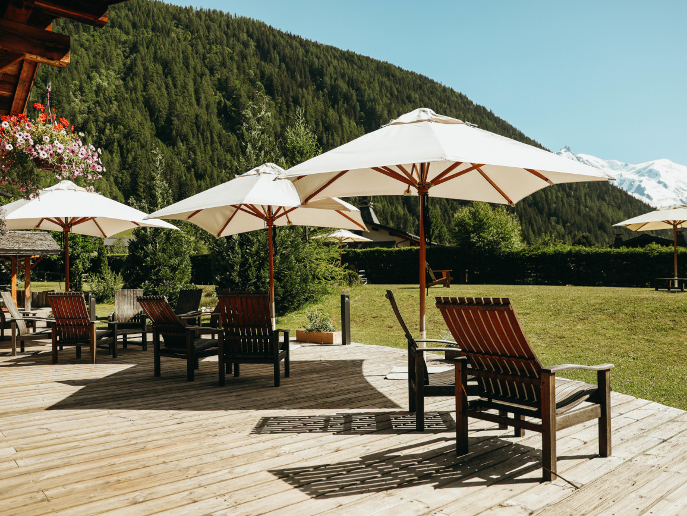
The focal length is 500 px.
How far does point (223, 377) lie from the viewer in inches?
219

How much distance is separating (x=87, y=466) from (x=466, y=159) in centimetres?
323

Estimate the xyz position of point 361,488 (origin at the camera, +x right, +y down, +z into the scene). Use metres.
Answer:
(0.10, 1.29, 2.80)

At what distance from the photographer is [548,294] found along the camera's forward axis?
17.2 m

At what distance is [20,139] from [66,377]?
2851 millimetres

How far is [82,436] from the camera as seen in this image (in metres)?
3.83

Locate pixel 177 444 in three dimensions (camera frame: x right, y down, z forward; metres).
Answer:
(-1.18, 1.33, 3.60)

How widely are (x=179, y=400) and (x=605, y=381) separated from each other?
3.80m

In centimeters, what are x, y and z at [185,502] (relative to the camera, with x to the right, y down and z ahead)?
(-82, 127, 264)

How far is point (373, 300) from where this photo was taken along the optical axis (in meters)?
18.7

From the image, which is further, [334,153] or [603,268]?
[603,268]

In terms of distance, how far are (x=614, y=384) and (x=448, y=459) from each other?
5.08 metres

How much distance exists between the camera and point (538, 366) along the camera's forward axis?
287 cm

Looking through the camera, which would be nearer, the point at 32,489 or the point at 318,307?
the point at 32,489

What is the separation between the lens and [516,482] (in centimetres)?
284

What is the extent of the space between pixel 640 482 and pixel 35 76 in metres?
6.52

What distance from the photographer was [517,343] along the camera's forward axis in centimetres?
288

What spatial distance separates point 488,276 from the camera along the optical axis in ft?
83.7

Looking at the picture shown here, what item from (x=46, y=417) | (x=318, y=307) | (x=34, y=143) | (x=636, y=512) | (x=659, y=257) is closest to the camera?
(x=636, y=512)

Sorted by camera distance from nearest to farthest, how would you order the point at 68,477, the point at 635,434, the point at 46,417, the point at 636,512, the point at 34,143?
the point at 636,512 < the point at 68,477 < the point at 635,434 < the point at 46,417 < the point at 34,143

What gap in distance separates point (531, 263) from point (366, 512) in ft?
76.8

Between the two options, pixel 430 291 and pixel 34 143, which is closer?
pixel 34 143

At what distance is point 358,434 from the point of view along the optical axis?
379cm
